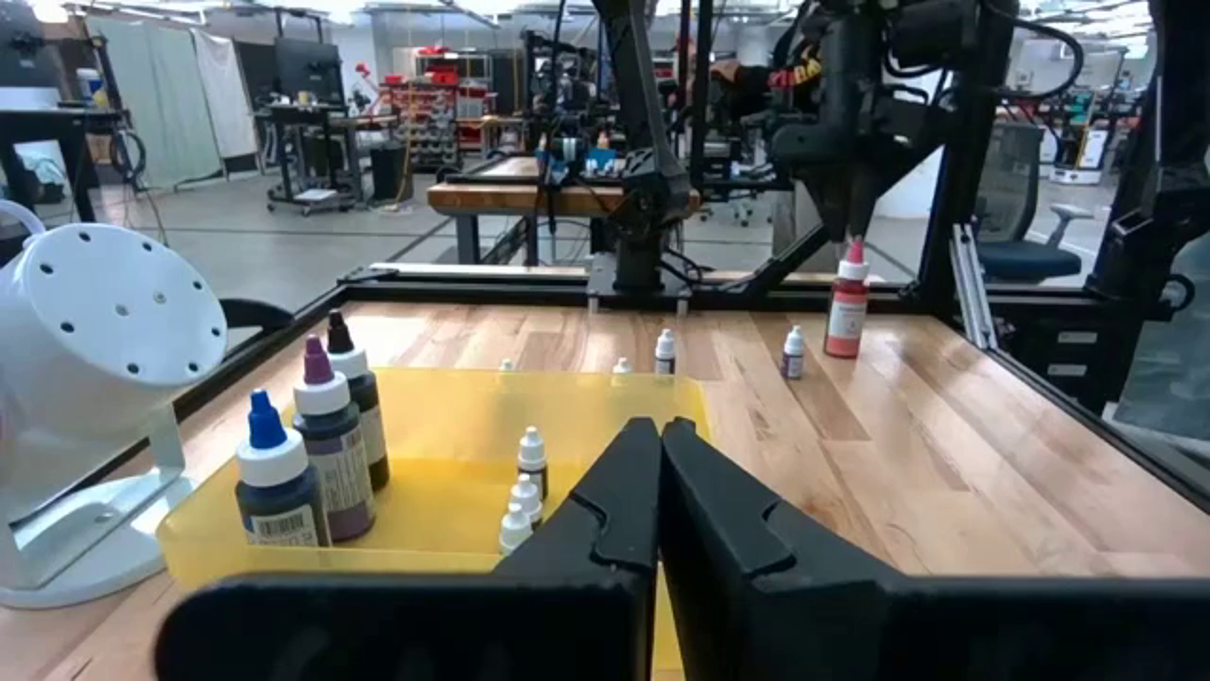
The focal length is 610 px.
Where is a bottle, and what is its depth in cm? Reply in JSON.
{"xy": [849, 305], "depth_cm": 60.3}
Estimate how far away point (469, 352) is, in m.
0.63
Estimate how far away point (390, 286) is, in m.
0.79
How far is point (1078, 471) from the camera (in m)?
0.43
